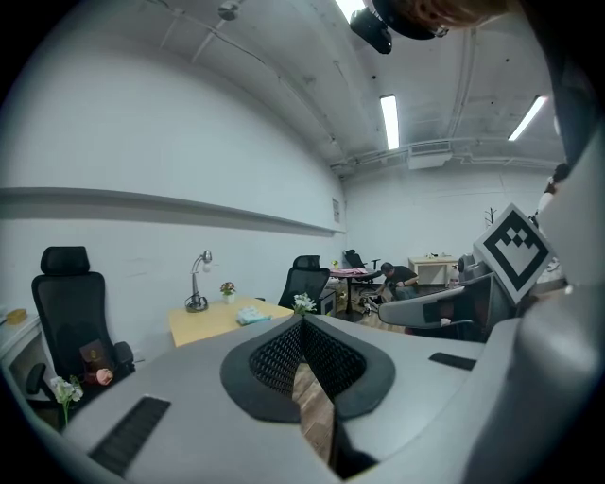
Which is at less depth: point (341, 221) or the pouch at (252, 319)?
Answer:
The pouch at (252, 319)
Measure how far point (216, 272) and the pouch at (252, 319) are from each other. No need to be exact. Say it as you would aloud.
Answer:
Seventy-nine centimetres
Estimate how far point (404, 256) lies from point (337, 205) in the physical scene. No need to be exact. Say it as you would aloud.
Answer:
Two hundred one centimetres
From the camera's viewpoint, is point (404, 256) closer in than point (209, 226)? Reply YES or NO.
Answer:
NO
